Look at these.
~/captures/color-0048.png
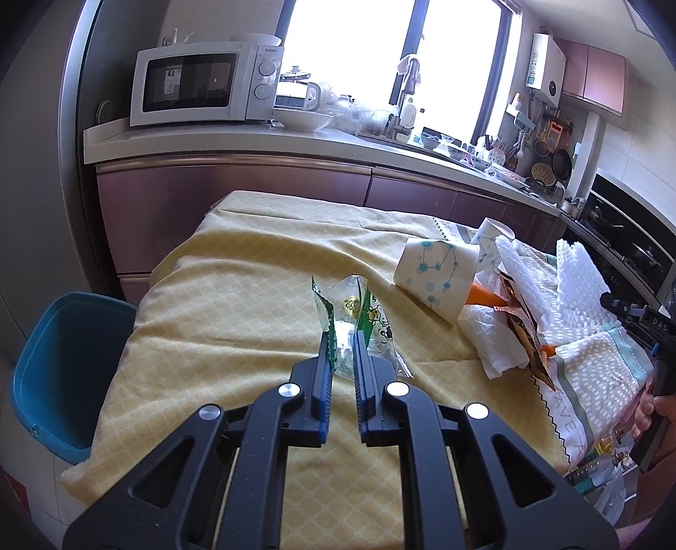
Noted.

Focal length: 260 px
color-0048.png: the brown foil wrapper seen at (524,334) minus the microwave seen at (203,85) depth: -324 millimetres.
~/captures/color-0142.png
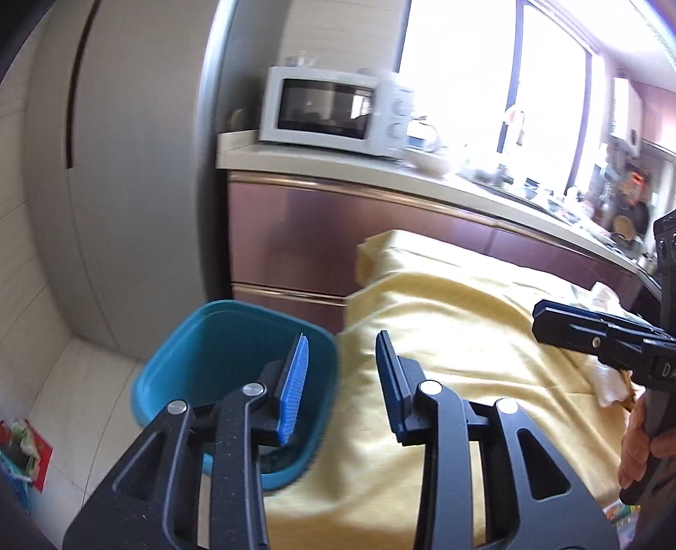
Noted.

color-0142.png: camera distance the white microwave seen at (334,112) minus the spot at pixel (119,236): 147 millimetres.
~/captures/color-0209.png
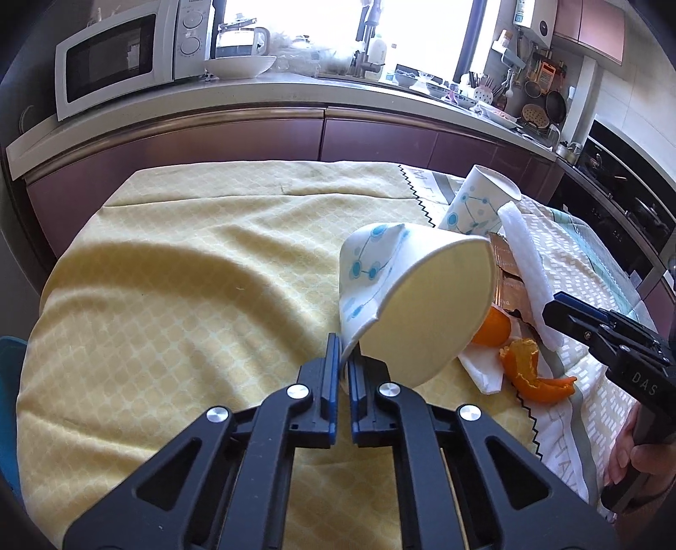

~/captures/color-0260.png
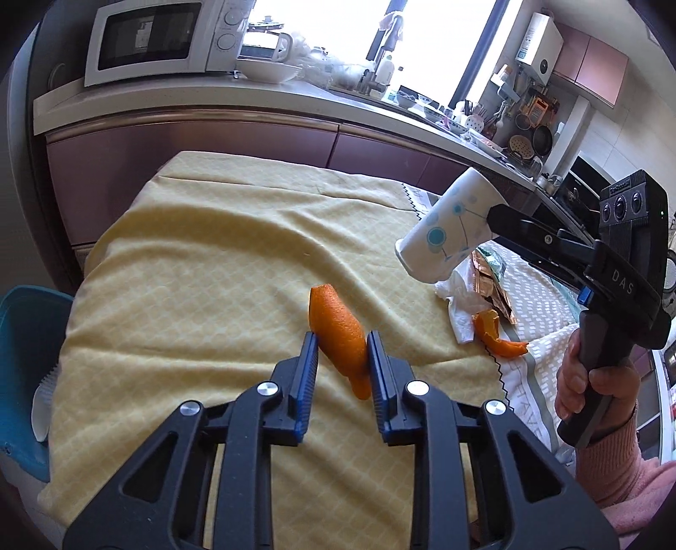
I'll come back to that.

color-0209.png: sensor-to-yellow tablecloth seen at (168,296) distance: 145 millimetres.
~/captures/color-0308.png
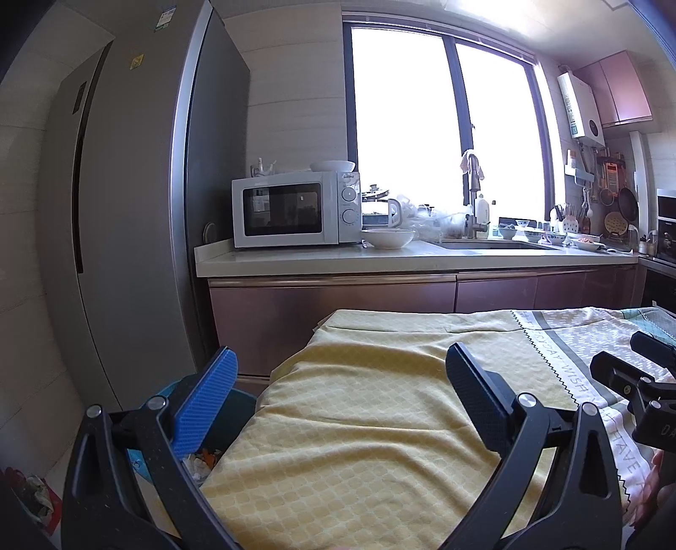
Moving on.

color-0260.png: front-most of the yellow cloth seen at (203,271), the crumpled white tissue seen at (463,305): The yellow cloth.
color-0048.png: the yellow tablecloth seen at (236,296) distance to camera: 215 millimetres.
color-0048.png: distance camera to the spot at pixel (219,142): 469 millimetres.
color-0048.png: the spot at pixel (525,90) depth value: 1092 millimetres.
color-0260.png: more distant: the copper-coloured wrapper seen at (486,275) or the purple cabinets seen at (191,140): The purple cabinets.
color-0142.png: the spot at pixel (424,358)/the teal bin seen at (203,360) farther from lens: The teal bin seen at (203,360).
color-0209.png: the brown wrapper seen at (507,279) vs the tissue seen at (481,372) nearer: The tissue.
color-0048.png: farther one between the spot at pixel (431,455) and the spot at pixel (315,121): The spot at pixel (315,121).
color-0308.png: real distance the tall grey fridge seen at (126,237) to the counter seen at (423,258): 846 millimetres.
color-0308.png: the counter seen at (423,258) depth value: 685 millimetres.
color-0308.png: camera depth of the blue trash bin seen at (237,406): 337 millimetres.
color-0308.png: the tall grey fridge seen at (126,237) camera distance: 553 millimetres.
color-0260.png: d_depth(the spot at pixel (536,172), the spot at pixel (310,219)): 1135 millimetres.
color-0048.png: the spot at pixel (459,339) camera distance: 228 millimetres.
